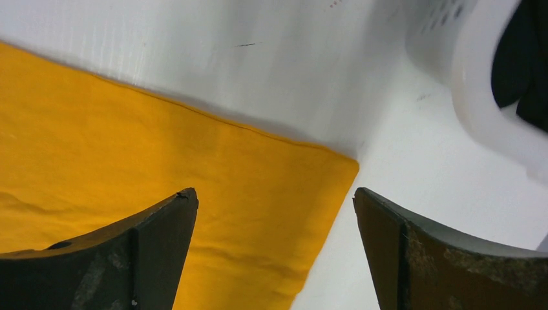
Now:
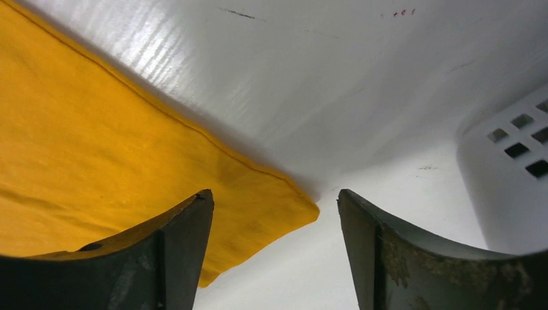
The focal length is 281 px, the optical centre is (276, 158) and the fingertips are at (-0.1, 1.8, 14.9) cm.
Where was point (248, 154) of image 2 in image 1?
[281, 132]
